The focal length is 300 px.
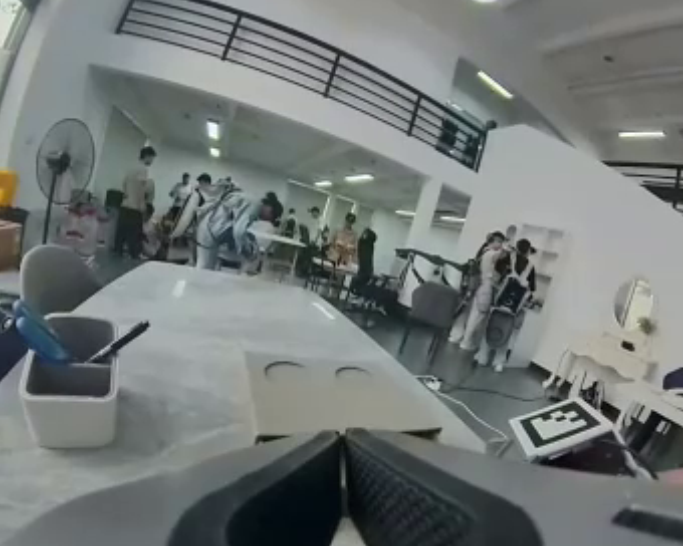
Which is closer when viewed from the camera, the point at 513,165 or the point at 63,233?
the point at 63,233

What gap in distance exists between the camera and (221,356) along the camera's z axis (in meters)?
0.49

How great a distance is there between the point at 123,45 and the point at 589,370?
660.6cm

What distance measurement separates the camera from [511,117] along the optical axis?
5828mm

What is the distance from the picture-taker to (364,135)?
4.14 meters

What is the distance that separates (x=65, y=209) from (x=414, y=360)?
425.7 centimetres

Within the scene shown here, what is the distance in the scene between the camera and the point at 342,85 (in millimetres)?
3988

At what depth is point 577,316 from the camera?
3.06 meters

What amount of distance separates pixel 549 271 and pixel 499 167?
191.9 centimetres

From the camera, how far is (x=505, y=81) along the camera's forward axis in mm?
4783

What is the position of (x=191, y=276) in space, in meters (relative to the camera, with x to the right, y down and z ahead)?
(-0.510, 0.010, 0.970)

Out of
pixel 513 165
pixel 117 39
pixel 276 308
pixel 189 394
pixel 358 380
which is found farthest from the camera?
pixel 513 165

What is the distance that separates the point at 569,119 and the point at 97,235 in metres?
8.98

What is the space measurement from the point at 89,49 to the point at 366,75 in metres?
3.70

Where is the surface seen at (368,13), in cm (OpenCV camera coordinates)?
(42.7, -398.3, 380.7)

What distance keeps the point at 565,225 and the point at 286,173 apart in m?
5.54

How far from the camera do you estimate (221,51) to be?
3.31 metres

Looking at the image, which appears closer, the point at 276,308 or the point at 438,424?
the point at 438,424

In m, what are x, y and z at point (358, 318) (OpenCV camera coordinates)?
(0.213, 0.562, 3.724)

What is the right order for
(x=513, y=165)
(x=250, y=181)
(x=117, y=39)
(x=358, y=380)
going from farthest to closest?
1. (x=250, y=181)
2. (x=513, y=165)
3. (x=117, y=39)
4. (x=358, y=380)

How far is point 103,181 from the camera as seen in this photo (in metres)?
4.29

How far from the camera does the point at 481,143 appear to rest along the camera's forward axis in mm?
4959

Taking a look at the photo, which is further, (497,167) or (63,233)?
(497,167)
